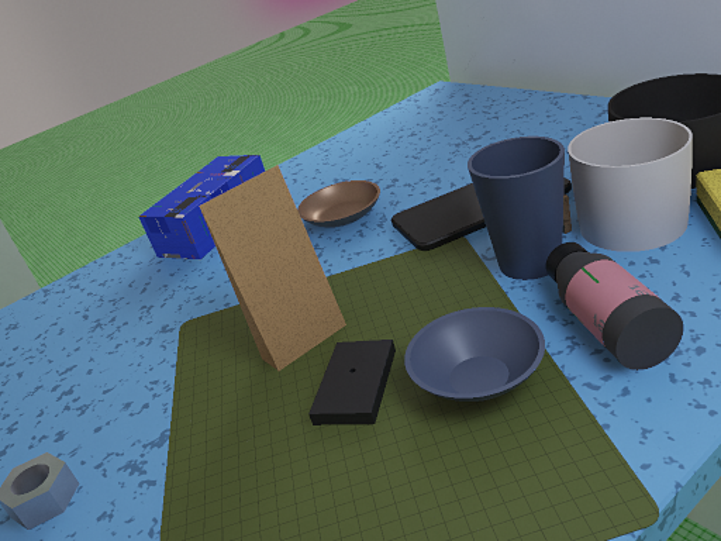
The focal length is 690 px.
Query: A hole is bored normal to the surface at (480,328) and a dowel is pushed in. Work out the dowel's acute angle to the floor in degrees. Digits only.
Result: 44
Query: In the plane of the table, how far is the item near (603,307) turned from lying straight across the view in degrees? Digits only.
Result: 77
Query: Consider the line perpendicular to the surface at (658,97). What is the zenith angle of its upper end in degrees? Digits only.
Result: 87
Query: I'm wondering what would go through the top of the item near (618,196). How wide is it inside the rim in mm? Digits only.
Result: 81
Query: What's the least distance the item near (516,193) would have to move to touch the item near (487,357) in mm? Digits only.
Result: 64
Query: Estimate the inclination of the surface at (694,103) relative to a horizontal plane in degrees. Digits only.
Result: 84
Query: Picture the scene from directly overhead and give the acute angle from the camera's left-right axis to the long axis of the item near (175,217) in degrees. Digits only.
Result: 63
